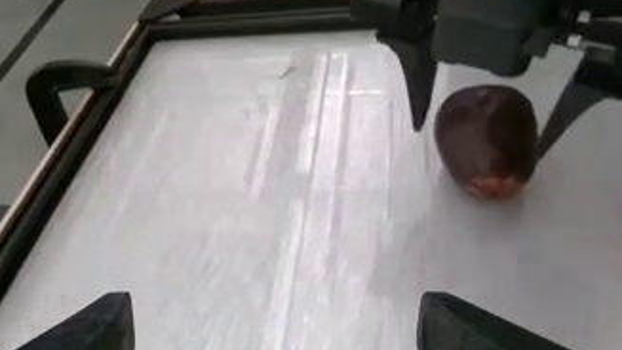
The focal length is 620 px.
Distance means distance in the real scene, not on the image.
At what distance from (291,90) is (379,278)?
0.798ft

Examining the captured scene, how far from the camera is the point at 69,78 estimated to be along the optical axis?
60.0 centimetres

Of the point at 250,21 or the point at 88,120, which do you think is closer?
the point at 88,120

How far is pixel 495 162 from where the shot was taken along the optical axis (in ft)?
1.40

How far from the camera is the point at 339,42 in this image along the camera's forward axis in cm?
65.7

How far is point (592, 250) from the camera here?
0.42 metres

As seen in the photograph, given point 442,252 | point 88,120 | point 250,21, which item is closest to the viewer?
point 442,252

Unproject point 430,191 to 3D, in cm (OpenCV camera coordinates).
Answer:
(8.7, 1.3, 48.0)

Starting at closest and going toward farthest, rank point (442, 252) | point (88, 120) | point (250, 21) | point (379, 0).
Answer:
point (379, 0) < point (442, 252) < point (88, 120) < point (250, 21)

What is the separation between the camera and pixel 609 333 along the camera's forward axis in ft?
1.24

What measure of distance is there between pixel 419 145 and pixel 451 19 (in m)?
0.20

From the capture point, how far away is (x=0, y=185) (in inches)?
75.90

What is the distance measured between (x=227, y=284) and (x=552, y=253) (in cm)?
21.6

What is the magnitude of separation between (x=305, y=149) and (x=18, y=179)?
1.71m

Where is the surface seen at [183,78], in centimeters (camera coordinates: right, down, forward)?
(-13.4, -10.0, 63.8)

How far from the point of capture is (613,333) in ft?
1.24

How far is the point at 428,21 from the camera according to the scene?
392mm

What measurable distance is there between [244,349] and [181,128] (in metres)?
0.26

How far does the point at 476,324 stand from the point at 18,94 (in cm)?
259.3

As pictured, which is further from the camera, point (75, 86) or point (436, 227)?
point (75, 86)

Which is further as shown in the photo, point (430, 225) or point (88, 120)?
point (88, 120)

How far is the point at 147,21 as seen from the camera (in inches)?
27.77

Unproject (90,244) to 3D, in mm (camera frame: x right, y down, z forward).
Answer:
(-176, 55, 469)
